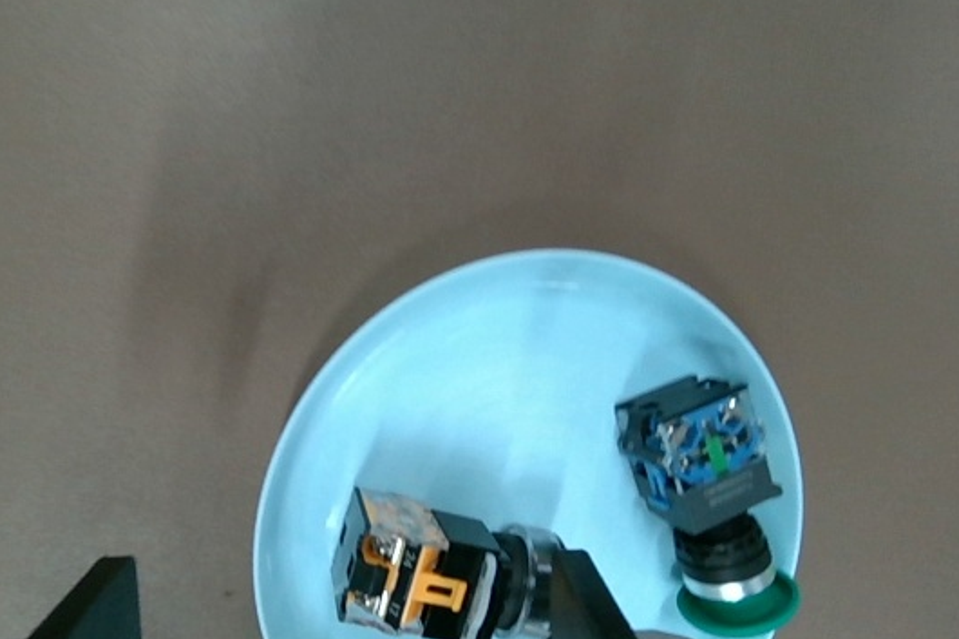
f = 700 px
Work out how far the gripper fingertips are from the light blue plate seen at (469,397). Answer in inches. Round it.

3

